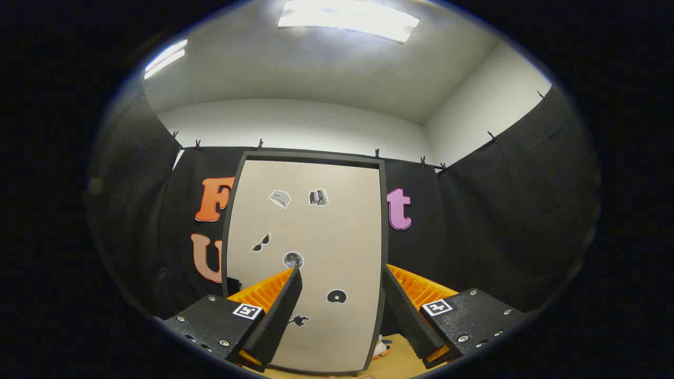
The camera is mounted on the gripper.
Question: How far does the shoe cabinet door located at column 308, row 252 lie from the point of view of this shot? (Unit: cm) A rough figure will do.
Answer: It's about 34 cm away.

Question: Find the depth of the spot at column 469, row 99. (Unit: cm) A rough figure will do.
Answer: Around 111 cm.

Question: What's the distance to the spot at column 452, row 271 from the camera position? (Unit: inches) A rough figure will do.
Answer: I'd say 30 in.

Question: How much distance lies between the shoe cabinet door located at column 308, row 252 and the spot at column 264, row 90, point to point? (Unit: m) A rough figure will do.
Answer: About 2.07 m, straight-line.

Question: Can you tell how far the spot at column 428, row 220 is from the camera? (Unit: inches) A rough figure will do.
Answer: I'd estimate 36 in.

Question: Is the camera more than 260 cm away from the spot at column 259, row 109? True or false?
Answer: False

